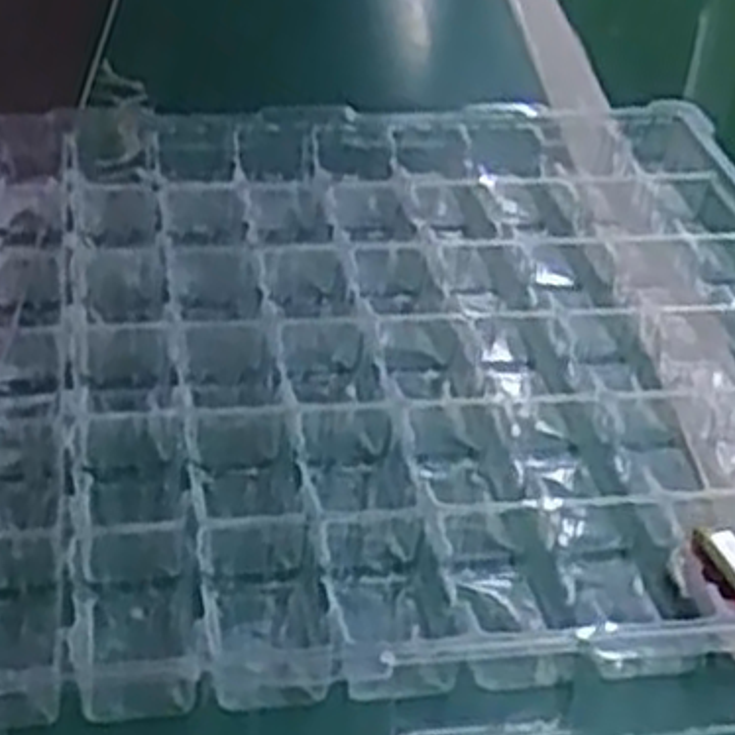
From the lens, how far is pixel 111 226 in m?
0.760

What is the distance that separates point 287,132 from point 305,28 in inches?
20.29

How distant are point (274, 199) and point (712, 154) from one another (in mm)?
244

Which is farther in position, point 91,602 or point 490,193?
point 490,193

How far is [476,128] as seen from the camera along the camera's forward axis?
83.5 cm

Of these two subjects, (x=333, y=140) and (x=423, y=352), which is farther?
(x=333, y=140)

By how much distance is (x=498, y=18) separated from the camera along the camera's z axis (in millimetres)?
1180

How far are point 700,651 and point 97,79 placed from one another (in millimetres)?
623

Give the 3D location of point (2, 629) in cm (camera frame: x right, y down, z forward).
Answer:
(-12.9, 9.3, 49.6)

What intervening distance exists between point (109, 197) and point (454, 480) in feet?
0.906

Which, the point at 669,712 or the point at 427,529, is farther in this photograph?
the point at 427,529

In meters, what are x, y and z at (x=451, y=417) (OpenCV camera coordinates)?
(0.035, 0.021, 0.600)

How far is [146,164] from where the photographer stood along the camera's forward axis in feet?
2.644

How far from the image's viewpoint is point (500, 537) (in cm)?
53.4

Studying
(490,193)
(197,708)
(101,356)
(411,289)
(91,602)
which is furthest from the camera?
(490,193)

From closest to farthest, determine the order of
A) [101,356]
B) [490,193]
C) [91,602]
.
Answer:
[91,602] < [101,356] < [490,193]

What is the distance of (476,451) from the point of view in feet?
1.947

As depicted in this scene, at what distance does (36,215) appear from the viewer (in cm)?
74.6

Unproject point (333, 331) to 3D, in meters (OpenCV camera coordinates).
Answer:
(-0.016, -0.016, 0.650)

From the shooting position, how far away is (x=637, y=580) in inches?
20.82

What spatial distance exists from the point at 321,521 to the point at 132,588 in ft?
0.236

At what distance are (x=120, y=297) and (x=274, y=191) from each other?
12.1cm

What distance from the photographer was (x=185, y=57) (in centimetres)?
133.3
